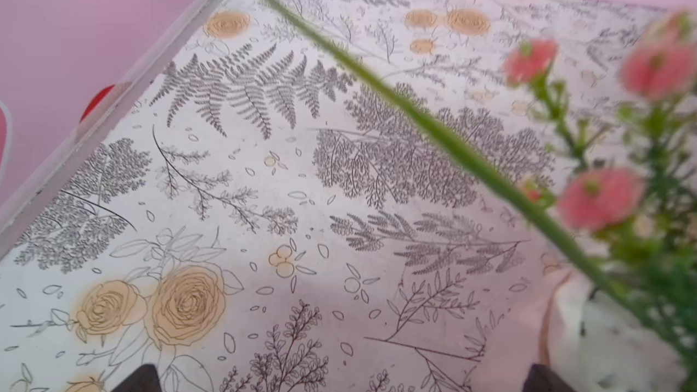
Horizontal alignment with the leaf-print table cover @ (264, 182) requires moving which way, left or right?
left
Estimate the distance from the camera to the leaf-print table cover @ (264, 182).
22.7 cm
